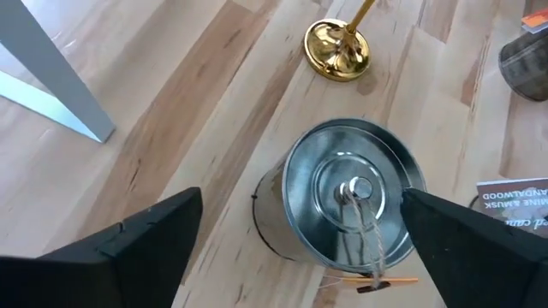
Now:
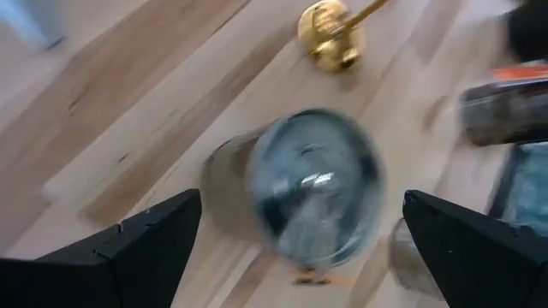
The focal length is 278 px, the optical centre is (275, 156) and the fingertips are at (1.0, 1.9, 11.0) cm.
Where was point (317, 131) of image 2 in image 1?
[340, 139]
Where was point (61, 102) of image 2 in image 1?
[123, 180]
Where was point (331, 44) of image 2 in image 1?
[338, 54]
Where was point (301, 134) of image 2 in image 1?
[325, 146]
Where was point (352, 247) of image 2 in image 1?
[403, 245]
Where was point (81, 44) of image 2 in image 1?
[129, 129]
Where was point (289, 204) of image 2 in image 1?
[329, 216]
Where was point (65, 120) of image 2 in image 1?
[129, 193]
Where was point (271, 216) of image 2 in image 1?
[313, 231]
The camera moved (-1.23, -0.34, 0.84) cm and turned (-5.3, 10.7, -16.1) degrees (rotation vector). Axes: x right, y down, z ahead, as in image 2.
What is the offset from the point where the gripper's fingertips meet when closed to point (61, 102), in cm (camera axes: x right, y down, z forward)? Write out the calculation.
Same point in image 1: (123, 180)
Lens distortion: small, but there's too little parallax to triangulate reliably
Estimated depth ≈ 16.3 cm
Right of the camera ≈ -12.8 cm
Down from the camera ≈ -3.2 cm
Offset = (right, down, depth) - fingertips = (-12.8, -3.2, 16.3) - (1.0, 1.9, 11.0) = (-13.8, -5.1, 5.3) cm
Is that point where the fingertips would close? no
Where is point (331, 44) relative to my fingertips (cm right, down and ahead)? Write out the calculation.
Same point in image 1: (338, 54)
Lens distortion: small
Without the rotation = (338, 54) rotated by (5.3, -10.7, 16.1) degrees = (316, 43)
Disparity in x = 316 - 331 = -15 px
Pixels from centre = 316 - 275 = 41 px
Depth = (focal length × move right - pixels from centre × move ahead) / disparity = (278 × (-1.23) - 41 × 0.84) / (-15) = (-341.94 - 34.44) / (-15) = -376.38 / (-15) = 25.1 cm
Right of the camera = (x - centre x) × depth / focal length = (331 - 275) × 25.1 / 278 = 5.1 cm
Down from the camera = (y - centre y) × depth / focal length = (44 - 156) × 25.1 / 278 = -10.1 cm
Offset = (right, down, depth) - fingertips = (5.1, -10.1, 25.1) - (1.0, 1.9, 11.0) = (4.1, -12.0, 14.1) cm
Is that point where the fingertips would close? no
